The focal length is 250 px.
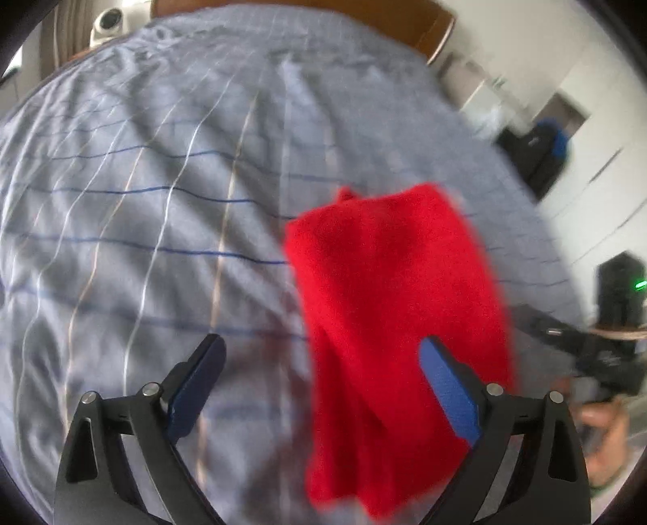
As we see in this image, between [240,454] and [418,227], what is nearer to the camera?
[240,454]

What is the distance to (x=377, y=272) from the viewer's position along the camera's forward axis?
0.557 ft

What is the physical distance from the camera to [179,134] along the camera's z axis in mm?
191

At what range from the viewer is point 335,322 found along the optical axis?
14.1 centimetres

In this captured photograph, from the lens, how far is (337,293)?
0.488 ft

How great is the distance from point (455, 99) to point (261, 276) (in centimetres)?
177.8

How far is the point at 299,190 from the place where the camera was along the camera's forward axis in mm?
212

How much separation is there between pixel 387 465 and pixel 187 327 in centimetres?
14.5

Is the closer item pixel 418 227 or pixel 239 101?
pixel 418 227

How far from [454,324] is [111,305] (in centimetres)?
23.4

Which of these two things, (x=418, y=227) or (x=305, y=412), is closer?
(x=305, y=412)

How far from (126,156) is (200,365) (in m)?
0.206

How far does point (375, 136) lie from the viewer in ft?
1.045

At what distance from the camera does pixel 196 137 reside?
7.62 inches

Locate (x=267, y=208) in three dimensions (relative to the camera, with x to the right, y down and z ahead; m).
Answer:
(-0.042, -0.046, 0.187)

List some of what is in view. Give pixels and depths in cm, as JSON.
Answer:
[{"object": "small red garment", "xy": [396, 306], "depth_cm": 16.0}, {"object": "grey-blue striped bed sheet", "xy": [161, 194], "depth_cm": 15.7}]

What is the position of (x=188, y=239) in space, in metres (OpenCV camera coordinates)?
(-0.089, -0.019, 0.151)

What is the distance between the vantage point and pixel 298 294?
0.520 ft
